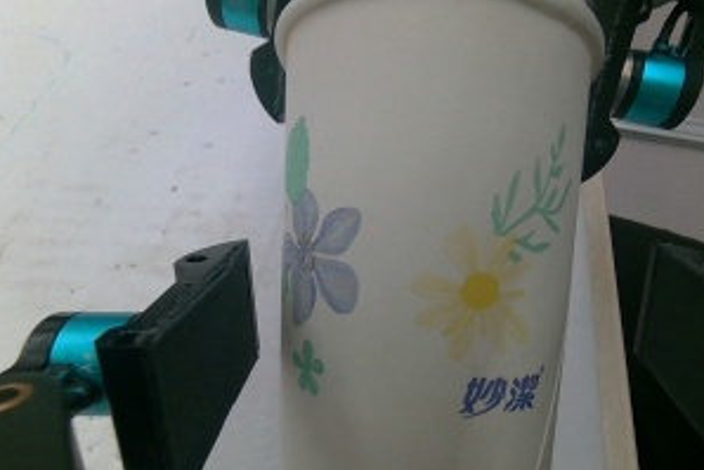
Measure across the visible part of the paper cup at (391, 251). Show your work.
Actual size ~ 4.2 cm
Edge pixels: (284, 251), (570, 251)
Size in the image = 570 - 284 = 286 px
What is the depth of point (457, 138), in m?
0.064
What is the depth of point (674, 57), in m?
0.096
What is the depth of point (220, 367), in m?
0.102
